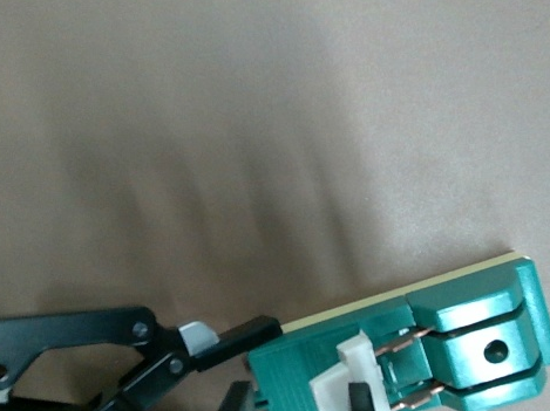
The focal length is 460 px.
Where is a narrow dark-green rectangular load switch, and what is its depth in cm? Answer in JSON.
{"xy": [461, 340], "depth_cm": 15.8}
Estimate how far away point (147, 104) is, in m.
0.199
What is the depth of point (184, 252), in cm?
20.5
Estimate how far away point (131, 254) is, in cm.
20.6
